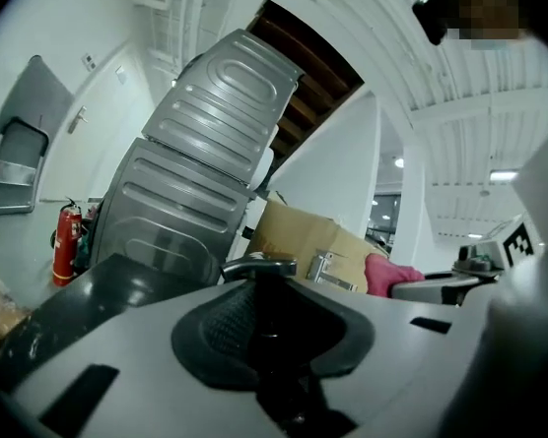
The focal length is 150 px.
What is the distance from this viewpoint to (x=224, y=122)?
508 millimetres

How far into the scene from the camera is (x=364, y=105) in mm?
1213

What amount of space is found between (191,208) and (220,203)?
10.8 cm

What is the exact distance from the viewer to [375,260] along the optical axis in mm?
179

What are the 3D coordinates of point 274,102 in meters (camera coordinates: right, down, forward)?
(0.006, -0.567, 0.604)

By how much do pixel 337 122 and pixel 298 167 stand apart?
768 mm

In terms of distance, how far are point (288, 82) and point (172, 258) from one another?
1014 mm

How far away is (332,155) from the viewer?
1434 mm

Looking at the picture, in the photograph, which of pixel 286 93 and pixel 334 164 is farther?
pixel 334 164

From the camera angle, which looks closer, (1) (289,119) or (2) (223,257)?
(2) (223,257)

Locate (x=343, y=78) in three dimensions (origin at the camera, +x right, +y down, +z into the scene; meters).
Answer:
(0.771, -1.506, 1.126)

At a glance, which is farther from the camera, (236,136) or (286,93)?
(286,93)

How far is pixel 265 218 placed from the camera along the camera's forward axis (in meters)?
0.819

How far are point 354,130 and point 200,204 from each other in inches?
62.06

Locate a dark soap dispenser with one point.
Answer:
(269, 320)

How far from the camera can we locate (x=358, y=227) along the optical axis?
98.0 cm

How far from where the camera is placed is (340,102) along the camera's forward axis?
1.335m

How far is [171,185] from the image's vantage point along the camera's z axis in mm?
451
